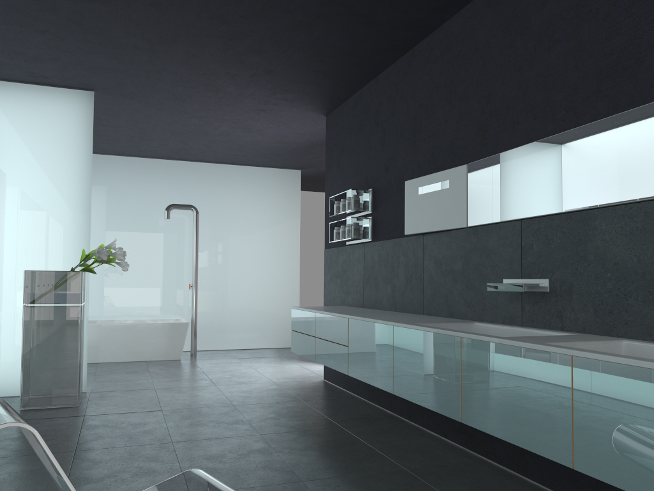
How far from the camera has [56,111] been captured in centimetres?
700

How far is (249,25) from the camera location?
531 centimetres

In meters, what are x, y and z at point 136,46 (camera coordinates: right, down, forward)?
(-1.95, -2.16, 5.80)

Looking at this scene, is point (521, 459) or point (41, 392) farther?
point (41, 392)

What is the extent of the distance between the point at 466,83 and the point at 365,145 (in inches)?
83.6

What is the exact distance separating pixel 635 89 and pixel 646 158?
44 cm

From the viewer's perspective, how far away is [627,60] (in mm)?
3318

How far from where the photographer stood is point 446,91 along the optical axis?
5.17 meters

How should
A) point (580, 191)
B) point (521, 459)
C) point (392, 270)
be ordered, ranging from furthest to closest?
point (392, 270)
point (521, 459)
point (580, 191)

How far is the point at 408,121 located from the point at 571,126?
2.32 m

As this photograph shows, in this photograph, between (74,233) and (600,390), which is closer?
(600,390)

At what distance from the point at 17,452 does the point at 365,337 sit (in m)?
2.99

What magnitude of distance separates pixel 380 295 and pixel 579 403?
376 cm

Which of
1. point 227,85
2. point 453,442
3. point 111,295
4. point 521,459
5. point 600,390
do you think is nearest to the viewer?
point 600,390

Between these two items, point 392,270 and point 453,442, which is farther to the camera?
point 392,270

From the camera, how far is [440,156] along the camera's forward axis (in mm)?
5244

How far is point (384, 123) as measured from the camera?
6.39 meters

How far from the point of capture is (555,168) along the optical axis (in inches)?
149

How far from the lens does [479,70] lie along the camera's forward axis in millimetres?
4693

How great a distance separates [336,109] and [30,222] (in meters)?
4.17

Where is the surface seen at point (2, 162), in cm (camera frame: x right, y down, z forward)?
(-388, -114, 677)

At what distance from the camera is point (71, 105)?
7059mm

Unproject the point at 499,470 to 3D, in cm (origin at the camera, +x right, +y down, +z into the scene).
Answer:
(129, 159, 423)
